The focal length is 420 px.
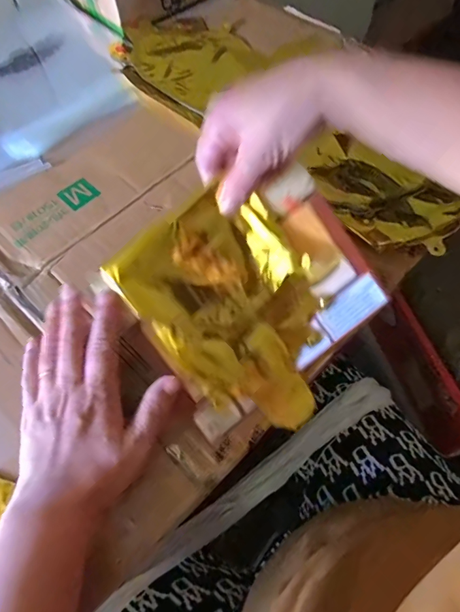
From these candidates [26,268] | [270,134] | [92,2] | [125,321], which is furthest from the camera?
[92,2]

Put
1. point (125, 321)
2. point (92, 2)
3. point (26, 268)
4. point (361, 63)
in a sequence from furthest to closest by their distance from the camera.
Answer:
point (92, 2), point (26, 268), point (125, 321), point (361, 63)

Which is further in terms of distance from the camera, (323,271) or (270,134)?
(323,271)

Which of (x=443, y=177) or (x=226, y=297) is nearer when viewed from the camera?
(x=443, y=177)

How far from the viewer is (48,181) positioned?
1.465 feet

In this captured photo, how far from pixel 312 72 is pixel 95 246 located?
0.815 feet

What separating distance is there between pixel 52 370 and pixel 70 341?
25mm

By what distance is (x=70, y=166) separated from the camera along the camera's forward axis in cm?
45.7

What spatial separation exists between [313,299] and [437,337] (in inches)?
16.37

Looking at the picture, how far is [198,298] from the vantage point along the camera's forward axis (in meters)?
0.343

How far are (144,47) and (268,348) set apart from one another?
1.413 feet

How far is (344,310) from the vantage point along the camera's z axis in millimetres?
352

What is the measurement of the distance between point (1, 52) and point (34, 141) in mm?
168

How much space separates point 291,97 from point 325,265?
0.134 meters

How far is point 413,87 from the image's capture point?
255mm

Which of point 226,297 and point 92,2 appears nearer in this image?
point 226,297

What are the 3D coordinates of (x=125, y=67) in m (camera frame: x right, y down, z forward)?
(-0.128, -0.294, 0.520)

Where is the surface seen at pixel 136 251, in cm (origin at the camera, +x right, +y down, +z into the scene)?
(-7.4, -4.3, 33.4)

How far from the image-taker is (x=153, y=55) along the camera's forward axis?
1.744 feet

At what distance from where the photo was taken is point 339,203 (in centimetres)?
41.9

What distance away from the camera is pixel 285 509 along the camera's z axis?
0.551 meters

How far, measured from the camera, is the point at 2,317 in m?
0.374

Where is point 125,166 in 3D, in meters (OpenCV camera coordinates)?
(-0.113, -0.151, 0.453)
